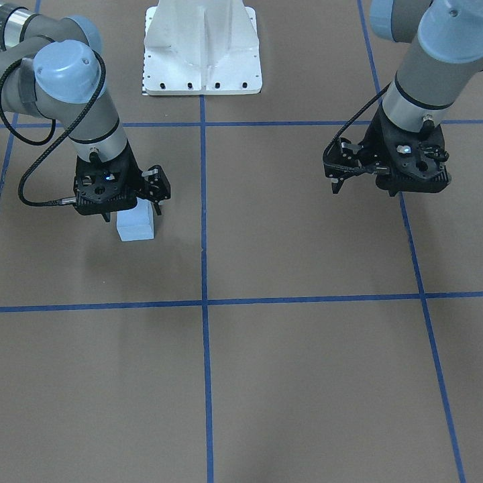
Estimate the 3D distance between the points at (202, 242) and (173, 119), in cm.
29.9
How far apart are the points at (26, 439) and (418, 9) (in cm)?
83.4
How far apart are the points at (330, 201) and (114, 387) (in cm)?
53.6
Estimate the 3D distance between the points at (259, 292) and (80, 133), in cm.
41.5
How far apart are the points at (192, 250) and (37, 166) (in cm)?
37.4
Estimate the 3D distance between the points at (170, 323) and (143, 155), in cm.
36.3
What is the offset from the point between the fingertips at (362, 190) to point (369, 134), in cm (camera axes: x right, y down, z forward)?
-2.3, -5.9, -11.7
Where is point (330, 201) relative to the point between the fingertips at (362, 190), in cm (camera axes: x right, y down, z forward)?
-0.8, -0.2, 21.0
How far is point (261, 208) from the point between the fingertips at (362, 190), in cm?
24.8
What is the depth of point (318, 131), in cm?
100.9
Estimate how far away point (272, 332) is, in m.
0.818
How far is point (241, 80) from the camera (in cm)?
103.1
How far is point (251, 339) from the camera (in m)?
0.811
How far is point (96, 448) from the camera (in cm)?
73.0
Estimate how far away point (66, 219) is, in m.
0.886
